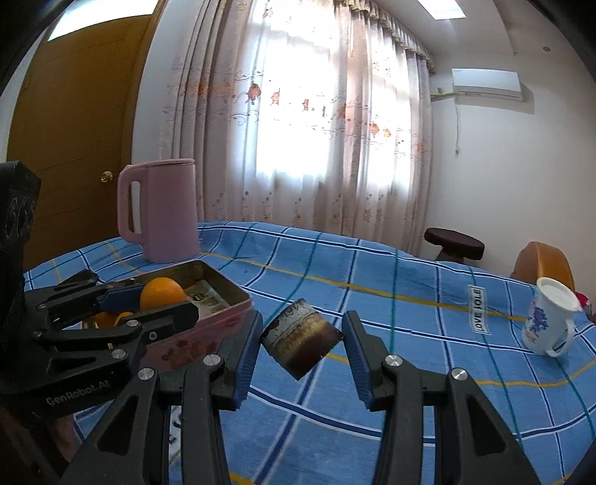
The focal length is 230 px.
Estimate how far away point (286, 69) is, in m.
0.983
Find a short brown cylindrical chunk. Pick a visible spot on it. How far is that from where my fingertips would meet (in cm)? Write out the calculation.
Where the fingertips would meet: at (302, 319), depth ≈ 12.9 cm
Short brown cylindrical chunk: at (302, 338), depth ≈ 9.8 cm
Ahead = object depth − fingertip depth = 9.8 − 12.9 = -3.1 cm
Right of the fingertips ≈ 0.0 cm
Down from the fingertips ≈ 0.0 cm
Total distance = √(ahead² + right² + down²) = √((-3.1)² + 0.0² + 0.0²) = 3.1 cm
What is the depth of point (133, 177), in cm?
34.2
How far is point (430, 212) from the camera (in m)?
2.210
